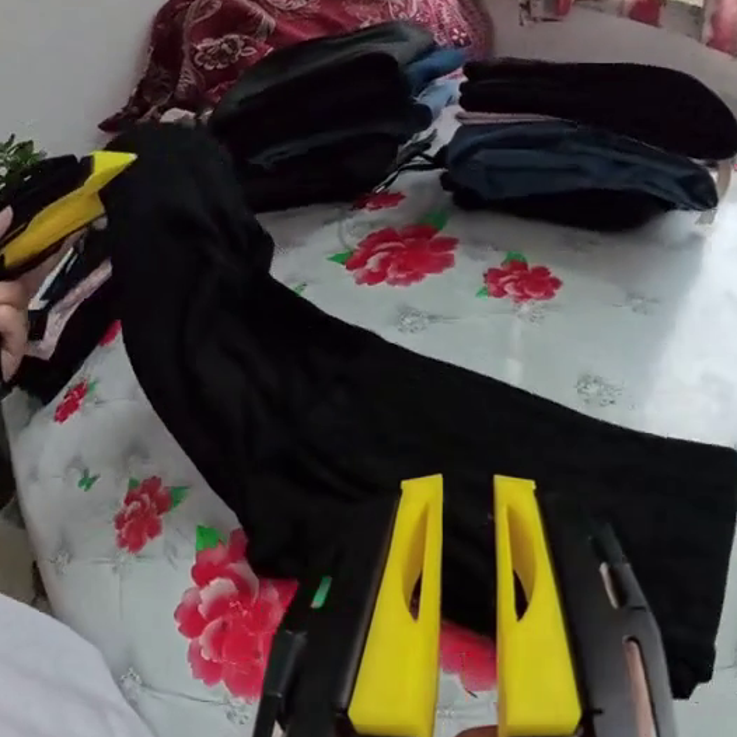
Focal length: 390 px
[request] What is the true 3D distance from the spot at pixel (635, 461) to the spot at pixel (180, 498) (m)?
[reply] 0.408 metres
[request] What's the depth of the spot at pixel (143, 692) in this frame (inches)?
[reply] 9.1 inches
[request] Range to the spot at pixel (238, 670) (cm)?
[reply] 22.8 centimetres
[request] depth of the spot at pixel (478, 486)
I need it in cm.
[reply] 26.4 centimetres
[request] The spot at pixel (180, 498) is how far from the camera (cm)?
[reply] 35.9 centimetres
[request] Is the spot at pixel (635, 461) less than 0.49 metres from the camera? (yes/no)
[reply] Yes
